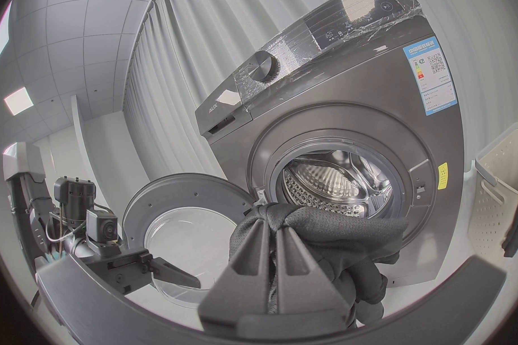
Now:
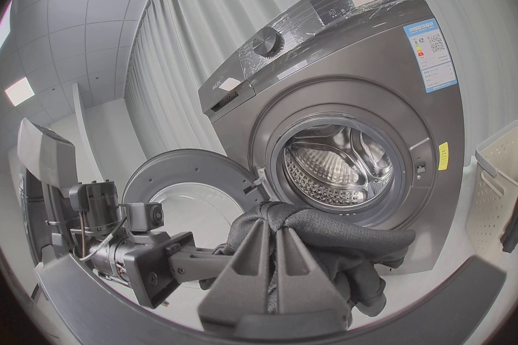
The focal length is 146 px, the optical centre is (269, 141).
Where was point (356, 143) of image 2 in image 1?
[355, 159]
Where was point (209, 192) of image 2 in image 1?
[209, 216]
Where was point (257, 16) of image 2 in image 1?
[255, 34]
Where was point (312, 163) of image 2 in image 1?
[312, 178]
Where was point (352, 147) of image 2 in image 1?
[351, 163]
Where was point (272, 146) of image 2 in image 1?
[271, 169]
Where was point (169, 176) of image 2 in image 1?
[169, 201]
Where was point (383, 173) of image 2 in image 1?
[383, 186]
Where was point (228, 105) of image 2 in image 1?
[226, 128]
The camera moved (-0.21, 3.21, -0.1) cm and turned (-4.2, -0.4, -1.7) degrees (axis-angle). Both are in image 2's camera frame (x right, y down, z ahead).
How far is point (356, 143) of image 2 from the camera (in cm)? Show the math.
Same point in image 1: (355, 159)
Lens distortion: too large to triangulate
Depth by eye ~ 51.6 cm
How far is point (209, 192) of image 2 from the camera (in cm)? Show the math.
Same point in image 1: (209, 216)
Lens distortion: too large to triangulate
Depth by eye ~ 35.4 cm
